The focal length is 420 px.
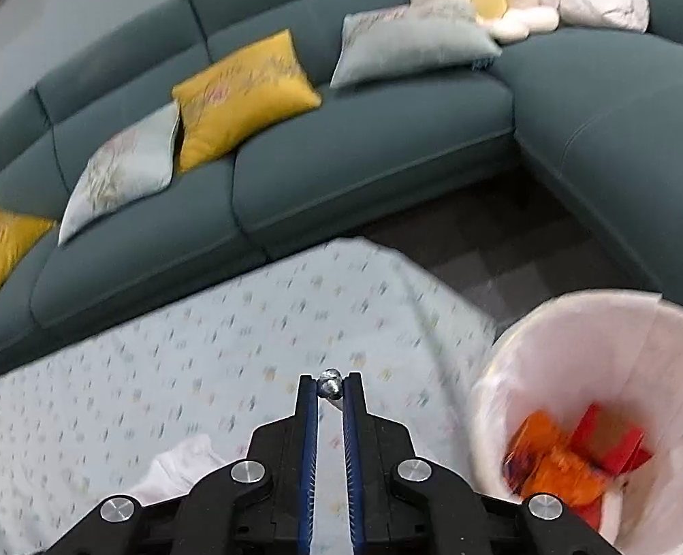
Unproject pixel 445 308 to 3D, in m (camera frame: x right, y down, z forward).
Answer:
(0.139, 0.042, 0.554)

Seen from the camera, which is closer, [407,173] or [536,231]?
[407,173]

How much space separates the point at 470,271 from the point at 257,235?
531mm

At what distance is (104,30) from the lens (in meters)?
1.21

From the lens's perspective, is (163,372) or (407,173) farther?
(407,173)

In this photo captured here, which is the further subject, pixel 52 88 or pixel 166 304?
pixel 52 88

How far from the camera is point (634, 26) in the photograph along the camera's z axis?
90.3 centimetres

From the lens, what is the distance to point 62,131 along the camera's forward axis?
128.9 centimetres

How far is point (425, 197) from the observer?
1.00 meters

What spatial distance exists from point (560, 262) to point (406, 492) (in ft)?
3.40

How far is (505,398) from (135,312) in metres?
0.95

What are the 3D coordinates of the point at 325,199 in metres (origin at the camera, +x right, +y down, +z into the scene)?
(-0.036, -0.172, 0.919)

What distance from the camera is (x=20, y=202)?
4.310 ft

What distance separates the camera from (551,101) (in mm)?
746

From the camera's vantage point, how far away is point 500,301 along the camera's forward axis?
941mm

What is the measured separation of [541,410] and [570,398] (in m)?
0.04

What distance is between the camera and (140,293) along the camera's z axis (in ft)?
3.19

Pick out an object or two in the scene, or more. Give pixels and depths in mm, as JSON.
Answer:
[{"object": "teal corner sofa", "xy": [363, 154], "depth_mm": 891}, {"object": "bin", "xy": [669, 372], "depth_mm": 313}]
